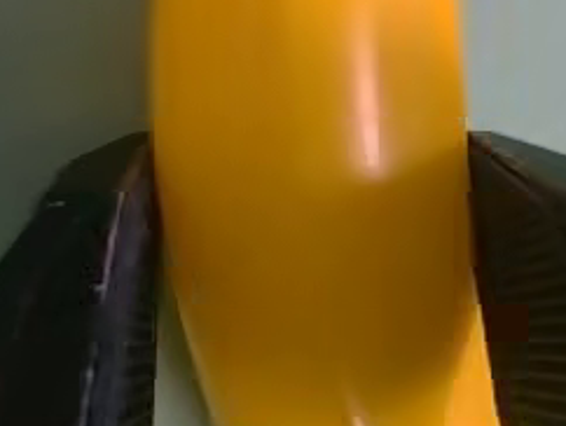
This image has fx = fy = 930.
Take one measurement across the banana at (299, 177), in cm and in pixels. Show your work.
Physical span: about 3.3 cm
Endpoints: (161, 196), (467, 156)
Span in pixels = sqrt((467 - 161)^2 + (196 - 156)^2) = 309 px
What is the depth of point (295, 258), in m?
0.09
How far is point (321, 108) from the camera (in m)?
0.09
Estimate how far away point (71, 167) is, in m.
0.10
